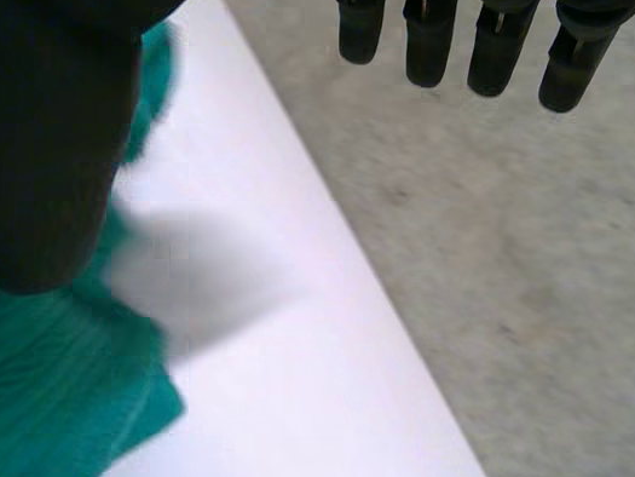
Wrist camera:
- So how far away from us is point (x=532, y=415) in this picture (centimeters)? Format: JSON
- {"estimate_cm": 54.4}
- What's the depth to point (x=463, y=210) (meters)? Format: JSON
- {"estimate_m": 0.547}
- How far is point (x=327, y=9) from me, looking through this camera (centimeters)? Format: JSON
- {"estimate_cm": 57.9}
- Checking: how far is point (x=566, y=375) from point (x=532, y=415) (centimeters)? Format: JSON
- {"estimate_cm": 6.4}
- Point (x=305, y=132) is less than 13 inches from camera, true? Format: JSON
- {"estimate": false}
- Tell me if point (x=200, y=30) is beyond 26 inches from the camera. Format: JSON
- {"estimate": false}
